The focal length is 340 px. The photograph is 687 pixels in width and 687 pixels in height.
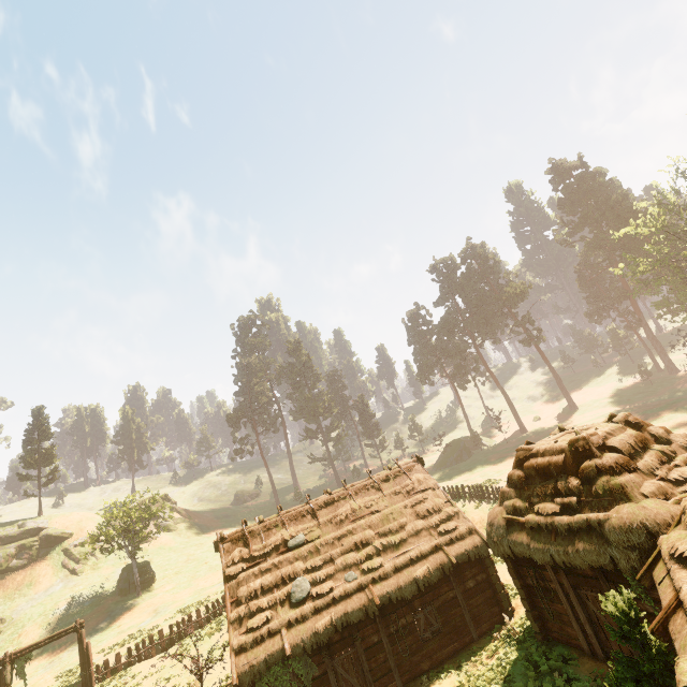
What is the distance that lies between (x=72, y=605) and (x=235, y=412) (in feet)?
111

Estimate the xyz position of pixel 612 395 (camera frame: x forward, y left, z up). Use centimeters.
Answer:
(5772, -4518, -875)

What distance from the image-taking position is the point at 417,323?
71000 millimetres

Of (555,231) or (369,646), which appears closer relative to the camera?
(369,646)

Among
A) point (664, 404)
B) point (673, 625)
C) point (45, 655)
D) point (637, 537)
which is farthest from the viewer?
point (664, 404)

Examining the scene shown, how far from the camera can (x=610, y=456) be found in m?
11.1

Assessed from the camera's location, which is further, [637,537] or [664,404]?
[664,404]

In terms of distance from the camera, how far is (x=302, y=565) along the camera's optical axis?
16656 mm

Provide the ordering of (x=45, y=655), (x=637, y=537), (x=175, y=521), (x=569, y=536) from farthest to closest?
(x=175, y=521), (x=45, y=655), (x=569, y=536), (x=637, y=537)

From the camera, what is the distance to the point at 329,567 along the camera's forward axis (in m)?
16.6

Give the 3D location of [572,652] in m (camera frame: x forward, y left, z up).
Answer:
(11.80, -7.87, -10.60)

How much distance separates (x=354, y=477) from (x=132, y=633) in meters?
45.4

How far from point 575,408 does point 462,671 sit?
57.0 meters

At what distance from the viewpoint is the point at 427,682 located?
1412cm

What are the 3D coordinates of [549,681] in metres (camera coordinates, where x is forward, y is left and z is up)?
(11.12, -6.65, -10.93)

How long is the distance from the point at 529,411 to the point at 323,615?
7137 centimetres

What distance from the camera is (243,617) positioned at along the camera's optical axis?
14961mm

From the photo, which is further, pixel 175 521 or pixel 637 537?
pixel 175 521

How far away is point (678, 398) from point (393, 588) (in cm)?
4646

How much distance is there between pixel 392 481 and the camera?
20.8m

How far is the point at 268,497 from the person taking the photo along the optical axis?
73938mm

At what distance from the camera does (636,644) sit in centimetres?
791

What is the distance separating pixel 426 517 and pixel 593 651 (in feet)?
26.7
